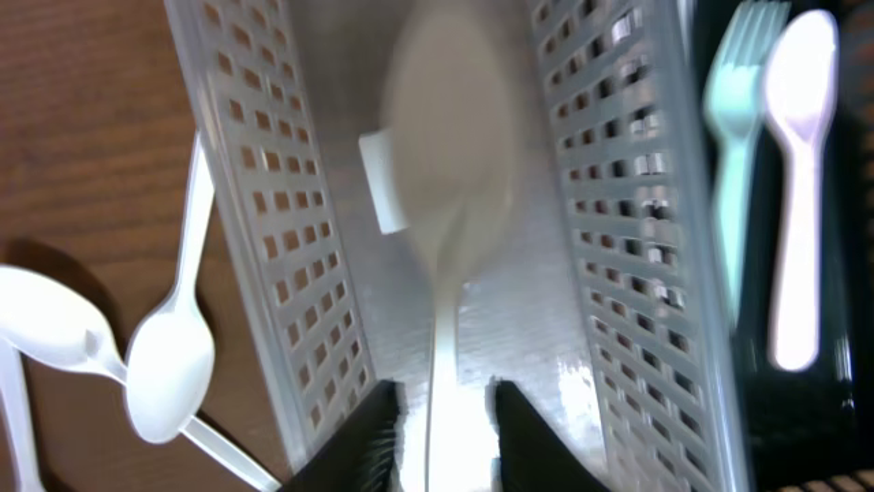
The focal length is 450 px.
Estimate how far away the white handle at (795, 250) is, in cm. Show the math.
True size ≈ 10.2 cm
Edges: (794, 369), (797, 149)
Size in the image = sqrt((797 - 794)^2 + (369 - 149)^2) = 220 px
Depth = focal length * true size / size in the image = 450 * 10.2 / 220 = 20.9 cm
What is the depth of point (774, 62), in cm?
18.8
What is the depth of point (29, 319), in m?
0.195
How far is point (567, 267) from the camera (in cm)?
20.7
